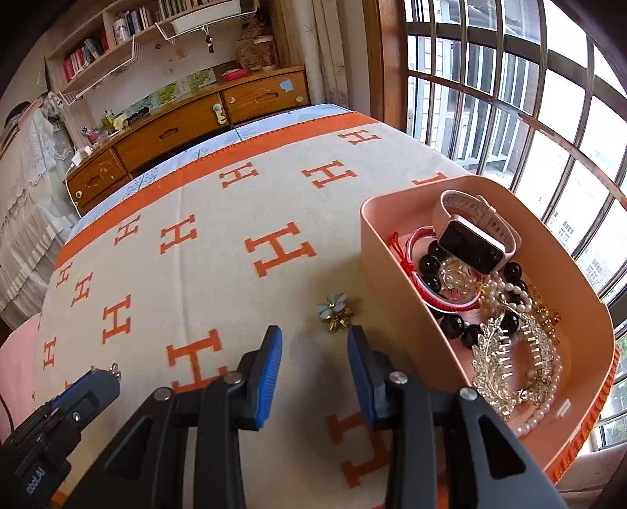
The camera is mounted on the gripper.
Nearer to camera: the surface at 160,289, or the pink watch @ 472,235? The pink watch @ 472,235.
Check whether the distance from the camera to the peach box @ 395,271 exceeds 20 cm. No.
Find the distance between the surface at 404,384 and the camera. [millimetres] 71 mm.
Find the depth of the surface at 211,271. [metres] 0.183 m.
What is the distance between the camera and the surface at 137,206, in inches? 11.2 in.
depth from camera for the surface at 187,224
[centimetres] 22.7 cm.
